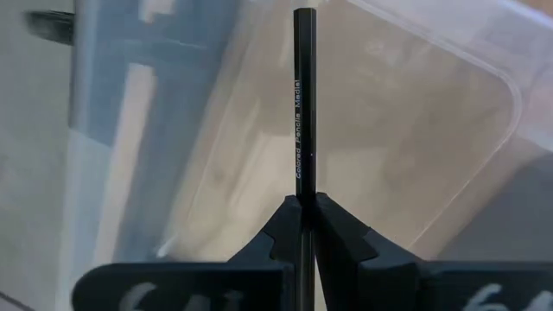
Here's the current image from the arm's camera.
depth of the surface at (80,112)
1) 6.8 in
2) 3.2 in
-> 1
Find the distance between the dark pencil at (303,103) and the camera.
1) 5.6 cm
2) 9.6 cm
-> 2
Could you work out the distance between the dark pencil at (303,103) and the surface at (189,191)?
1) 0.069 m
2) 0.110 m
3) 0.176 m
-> 2
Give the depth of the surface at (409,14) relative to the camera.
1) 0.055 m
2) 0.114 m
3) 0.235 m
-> 2
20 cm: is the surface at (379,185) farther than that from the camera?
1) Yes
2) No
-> 2
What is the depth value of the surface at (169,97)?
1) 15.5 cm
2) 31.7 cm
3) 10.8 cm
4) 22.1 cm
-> 1
